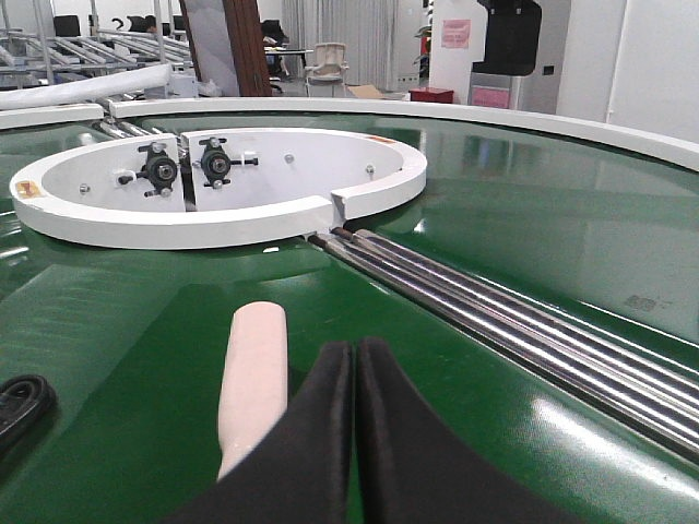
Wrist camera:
**Question:** Is the surface at (x=150, y=75) in excess of 300 cm from the lens? Reply YES or NO.
**Answer:** NO

**Question:** How far is the surface at (x=188, y=199) from where the picture was taken in cm?
**Answer:** 112.9

**Question:** Where along the depth axis is the surface at (x=529, y=126), counting from the camera in cm?
**Answer:** 138.7

**Question:** Compute the depth of the surface at (x=129, y=235) in camera coordinates. Use cm.
**Answer:** 61.5

**Question:** Which has the lower depth value, the surface at (x=228, y=259) or the surface at (x=16, y=311)?
**Answer:** surface at (x=16, y=311)

**Question:** is the surface at (x=263, y=294) closer than 20 cm to the camera
Reply YES or NO.
**Answer:** NO

**Question:** If I drew a straight line from the surface at (x=188, y=199) to the surface at (x=529, y=126), how long would it be in cm?
**Answer:** 86.2

**Question:** So how far is the surface at (x=16, y=311) from the surface at (x=228, y=259) in cm?
**Answer:** 20.6

